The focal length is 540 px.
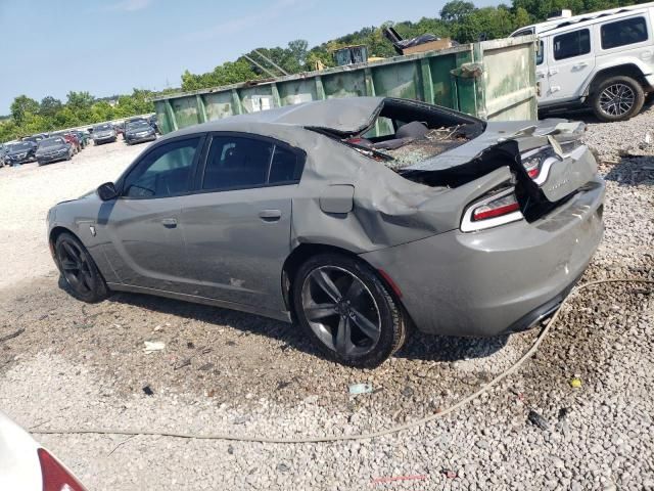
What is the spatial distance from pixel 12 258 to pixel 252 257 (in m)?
5.97

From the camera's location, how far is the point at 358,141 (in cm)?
361

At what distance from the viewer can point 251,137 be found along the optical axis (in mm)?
3721

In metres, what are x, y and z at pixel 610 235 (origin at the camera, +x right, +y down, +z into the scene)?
(2.54, -0.09, 4.83)

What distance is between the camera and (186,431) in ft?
10.5

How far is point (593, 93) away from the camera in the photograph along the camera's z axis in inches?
428

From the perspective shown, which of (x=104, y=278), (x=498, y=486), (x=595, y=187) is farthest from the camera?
(x=104, y=278)

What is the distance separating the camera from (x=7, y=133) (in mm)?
69688

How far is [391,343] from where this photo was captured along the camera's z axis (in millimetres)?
3211

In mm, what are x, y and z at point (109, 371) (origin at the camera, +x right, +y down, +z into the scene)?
(-1616, 939, 4016)

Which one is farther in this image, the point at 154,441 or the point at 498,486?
the point at 154,441

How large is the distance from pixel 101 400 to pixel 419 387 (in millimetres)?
2135

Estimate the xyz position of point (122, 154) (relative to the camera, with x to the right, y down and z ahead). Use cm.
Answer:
(-1022, -451, 2692)

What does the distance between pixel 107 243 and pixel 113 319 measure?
711 mm

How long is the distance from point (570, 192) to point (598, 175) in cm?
54

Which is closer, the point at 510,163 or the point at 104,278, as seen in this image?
the point at 510,163

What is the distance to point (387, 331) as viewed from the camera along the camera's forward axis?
10.5 ft

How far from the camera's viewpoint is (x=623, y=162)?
23.2 ft

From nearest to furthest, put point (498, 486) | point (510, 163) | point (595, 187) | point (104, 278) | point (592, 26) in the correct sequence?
1. point (498, 486)
2. point (510, 163)
3. point (595, 187)
4. point (104, 278)
5. point (592, 26)

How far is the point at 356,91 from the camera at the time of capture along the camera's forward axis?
7023mm

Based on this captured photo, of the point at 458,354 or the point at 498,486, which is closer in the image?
the point at 498,486

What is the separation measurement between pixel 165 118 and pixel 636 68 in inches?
350

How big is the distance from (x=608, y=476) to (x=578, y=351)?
1007 millimetres
